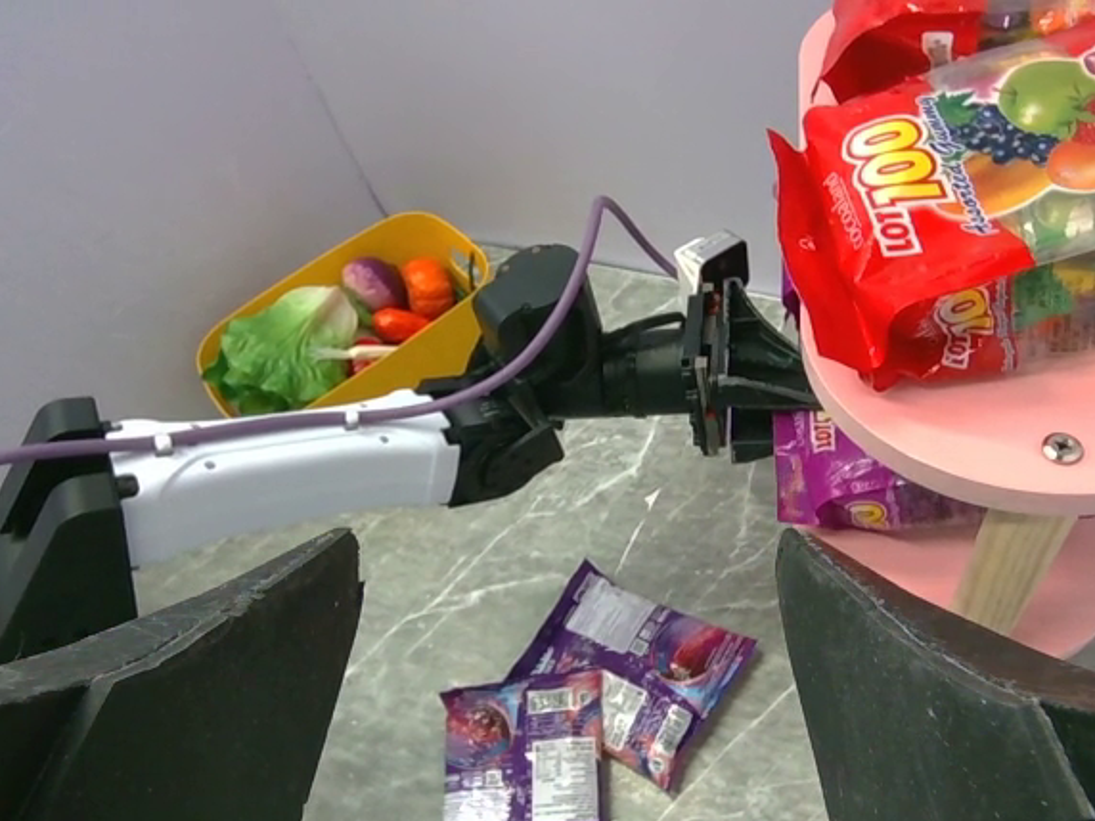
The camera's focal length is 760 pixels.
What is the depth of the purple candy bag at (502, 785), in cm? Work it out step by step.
Actual span ≈ 11.9 cm
Edges: (446, 785), (602, 785)
Apparent span = 602 − 446 = 156 px
Distance from the camera = focal length × actual span / apparent span = 760 × 11.9 / 156 = 58.0 cm
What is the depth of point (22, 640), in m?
0.342
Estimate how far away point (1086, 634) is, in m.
0.386
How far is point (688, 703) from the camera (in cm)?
57.3
